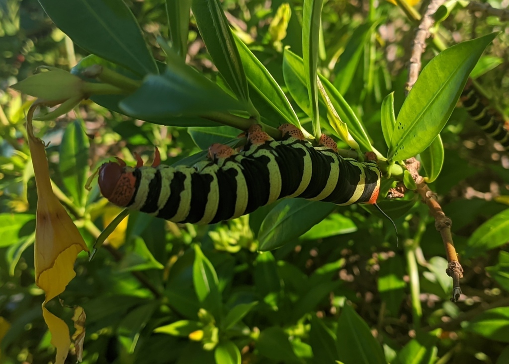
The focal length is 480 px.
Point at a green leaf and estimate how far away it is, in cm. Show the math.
Position in the image: (434, 98)
Opposite edges: (393, 160), (493, 33)
Size in pixels = √((493 - 393)² + (160 - 33)²) = 162 px
Real size ≈ 5.8 cm
Distance = focal length · real size / size in pixels = 480 · 5.8 / 162 = 17.2 cm
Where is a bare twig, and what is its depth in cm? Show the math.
Position in the image: (440, 226)
Opposite edges: (413, 158), (459, 297)
Size in pixels = √((459 - 413)² + (297 - 158)²) = 146 px
Real size ≈ 5.5 cm
Distance = focal length · real size / size in pixels = 480 · 5.5 / 146 = 18.1 cm
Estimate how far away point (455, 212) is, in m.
0.305
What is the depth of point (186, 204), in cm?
16.3
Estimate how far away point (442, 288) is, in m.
0.308
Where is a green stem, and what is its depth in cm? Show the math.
Position in the image: (414, 286)
Opposite edges: (409, 247), (418, 327)
Size in pixels = √((418 - 409)² + (327 - 247)²) = 81 px
Real size ≈ 5.0 cm
Distance = focal length · real size / size in pixels = 480 · 5.0 / 81 = 29.6 cm
